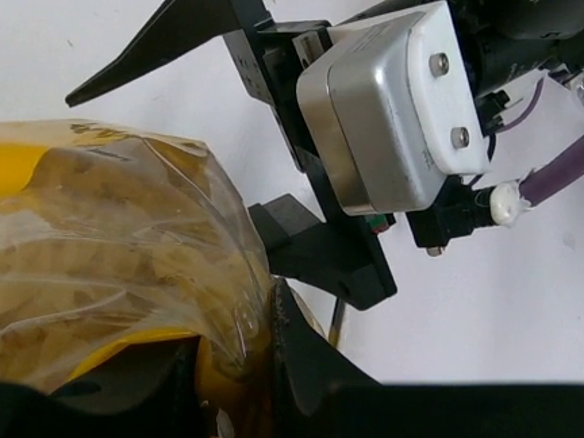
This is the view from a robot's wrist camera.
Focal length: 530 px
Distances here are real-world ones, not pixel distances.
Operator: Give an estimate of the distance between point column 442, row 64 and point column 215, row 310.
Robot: approx 8.3 centimeters
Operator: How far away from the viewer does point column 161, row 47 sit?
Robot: I'd estimate 20.4 centimeters.
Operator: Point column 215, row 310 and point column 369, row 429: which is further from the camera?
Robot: Point column 215, row 310 lies farther out.
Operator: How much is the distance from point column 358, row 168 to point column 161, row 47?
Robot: Close to 10.6 centimeters.
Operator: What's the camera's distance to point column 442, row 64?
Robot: 13.7 centimeters or so.
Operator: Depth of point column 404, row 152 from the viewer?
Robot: Its depth is about 13.1 centimeters.
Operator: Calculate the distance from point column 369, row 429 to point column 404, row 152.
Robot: Approximately 10.5 centimeters.
